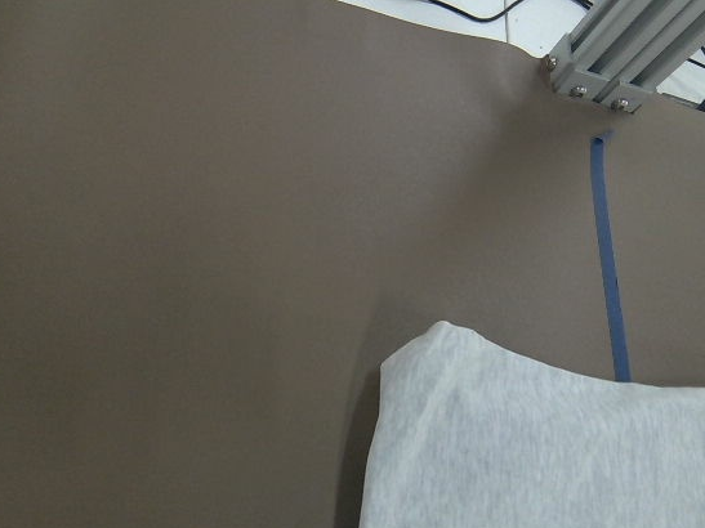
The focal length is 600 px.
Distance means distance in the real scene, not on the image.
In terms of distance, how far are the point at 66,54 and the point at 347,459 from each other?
24.4 centimetres

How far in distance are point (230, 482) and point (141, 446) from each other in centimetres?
3.9

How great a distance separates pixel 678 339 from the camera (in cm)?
34.6

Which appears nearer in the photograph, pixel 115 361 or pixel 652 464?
pixel 115 361

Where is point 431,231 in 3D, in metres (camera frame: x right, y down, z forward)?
(0.043, -0.018, 0.327)

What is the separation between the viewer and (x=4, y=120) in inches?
11.12

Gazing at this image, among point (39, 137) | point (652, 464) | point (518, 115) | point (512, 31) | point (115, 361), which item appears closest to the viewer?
point (115, 361)

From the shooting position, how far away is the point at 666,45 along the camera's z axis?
358 mm

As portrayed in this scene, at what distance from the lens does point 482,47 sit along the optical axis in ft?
1.310

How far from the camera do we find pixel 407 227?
324mm

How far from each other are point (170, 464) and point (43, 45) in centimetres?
21.8

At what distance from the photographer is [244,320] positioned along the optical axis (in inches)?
10.87

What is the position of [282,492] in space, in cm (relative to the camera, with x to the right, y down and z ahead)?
(-2.9, 9.6, 25.0)

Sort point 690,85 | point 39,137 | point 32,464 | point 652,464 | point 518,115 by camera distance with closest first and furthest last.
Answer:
point 32,464
point 39,137
point 652,464
point 518,115
point 690,85

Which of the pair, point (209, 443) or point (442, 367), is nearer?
point (209, 443)

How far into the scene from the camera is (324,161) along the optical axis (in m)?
0.326

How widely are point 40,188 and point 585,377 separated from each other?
28.6cm

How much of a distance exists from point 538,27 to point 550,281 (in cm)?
36.6

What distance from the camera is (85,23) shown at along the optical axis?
31.8cm

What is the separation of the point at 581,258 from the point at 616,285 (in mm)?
25

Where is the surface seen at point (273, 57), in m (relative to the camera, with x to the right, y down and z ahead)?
(-0.045, -0.119, 0.346)

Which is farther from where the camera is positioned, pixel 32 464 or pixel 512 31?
pixel 512 31

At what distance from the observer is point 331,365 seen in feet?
0.917
